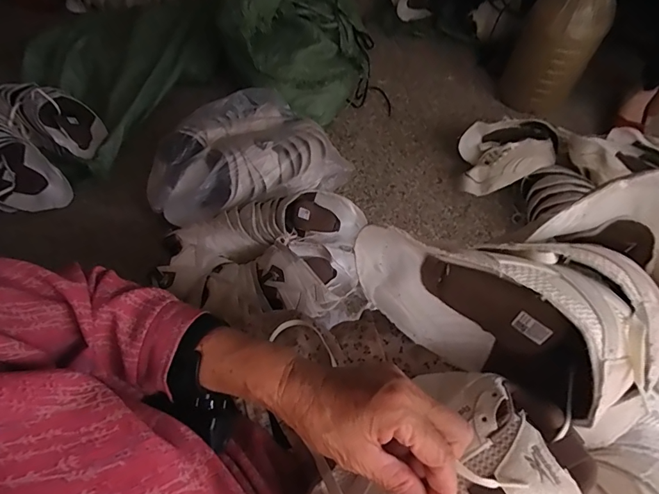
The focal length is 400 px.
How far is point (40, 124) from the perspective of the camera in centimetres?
95.0

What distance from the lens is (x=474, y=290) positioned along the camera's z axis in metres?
0.356

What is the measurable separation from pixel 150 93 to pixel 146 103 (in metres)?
0.031

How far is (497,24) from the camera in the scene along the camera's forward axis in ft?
4.457

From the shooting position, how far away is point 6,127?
94.8 cm

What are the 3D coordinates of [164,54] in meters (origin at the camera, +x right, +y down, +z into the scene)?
(-0.438, -0.510, 1.029)

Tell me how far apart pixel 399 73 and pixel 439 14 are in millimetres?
308

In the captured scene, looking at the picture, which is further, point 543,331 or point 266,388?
point 543,331

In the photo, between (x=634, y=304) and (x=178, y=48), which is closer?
(x=634, y=304)

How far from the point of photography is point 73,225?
97.8 centimetres

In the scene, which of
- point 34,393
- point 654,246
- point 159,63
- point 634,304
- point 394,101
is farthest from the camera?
point 394,101

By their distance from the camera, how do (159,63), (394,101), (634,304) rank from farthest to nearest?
(394,101), (159,63), (634,304)

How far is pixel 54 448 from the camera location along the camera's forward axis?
0.193 m

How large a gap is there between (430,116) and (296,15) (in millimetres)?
485

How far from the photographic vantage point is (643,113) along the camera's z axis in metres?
1.232

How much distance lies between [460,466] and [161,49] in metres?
1.142

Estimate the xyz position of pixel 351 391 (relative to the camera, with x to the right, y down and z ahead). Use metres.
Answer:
(0.014, 0.095, 0.269)

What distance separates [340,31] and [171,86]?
48.6cm

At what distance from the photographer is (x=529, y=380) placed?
397 mm

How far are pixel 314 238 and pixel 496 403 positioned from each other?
24.56 inches

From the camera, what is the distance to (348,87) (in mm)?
1145

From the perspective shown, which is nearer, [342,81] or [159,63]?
[159,63]

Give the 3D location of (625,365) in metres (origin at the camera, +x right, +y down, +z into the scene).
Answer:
(0.188, 0.076, 0.281)
